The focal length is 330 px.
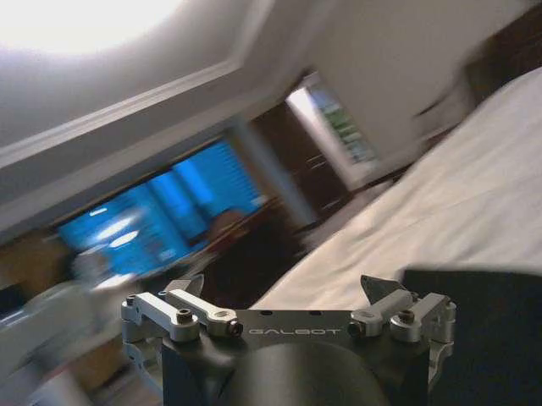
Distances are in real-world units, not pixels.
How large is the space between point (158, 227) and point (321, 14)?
11.025 ft

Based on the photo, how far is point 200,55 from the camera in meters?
3.54

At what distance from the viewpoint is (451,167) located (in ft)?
2.73

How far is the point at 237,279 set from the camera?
11.291ft

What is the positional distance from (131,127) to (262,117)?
206.7 centimetres

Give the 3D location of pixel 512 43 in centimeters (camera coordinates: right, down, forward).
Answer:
(188.0, -124.5, 251.8)

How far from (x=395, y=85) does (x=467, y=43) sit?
86.4 cm

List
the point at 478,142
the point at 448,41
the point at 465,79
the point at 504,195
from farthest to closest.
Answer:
the point at 448,41
the point at 465,79
the point at 478,142
the point at 504,195

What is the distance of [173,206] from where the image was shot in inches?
173.81

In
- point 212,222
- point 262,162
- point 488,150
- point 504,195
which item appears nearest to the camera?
point 504,195

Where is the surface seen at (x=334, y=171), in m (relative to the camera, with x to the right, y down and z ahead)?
(1.080, -0.550, 5.290)

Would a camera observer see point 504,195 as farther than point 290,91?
No

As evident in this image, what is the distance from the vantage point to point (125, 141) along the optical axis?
3963 millimetres

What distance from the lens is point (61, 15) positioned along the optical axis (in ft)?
6.62

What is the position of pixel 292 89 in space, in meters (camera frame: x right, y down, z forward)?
(0.393, -1.806, 5.117)

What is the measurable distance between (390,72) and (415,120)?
0.64 meters

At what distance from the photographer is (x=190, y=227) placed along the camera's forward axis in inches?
176.16

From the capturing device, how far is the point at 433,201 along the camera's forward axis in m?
0.72

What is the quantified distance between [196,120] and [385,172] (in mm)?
2610

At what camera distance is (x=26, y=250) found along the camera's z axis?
11.382 feet

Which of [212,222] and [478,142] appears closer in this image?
[478,142]

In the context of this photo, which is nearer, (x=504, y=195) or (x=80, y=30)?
(x=504, y=195)

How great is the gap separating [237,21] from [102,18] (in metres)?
1.50
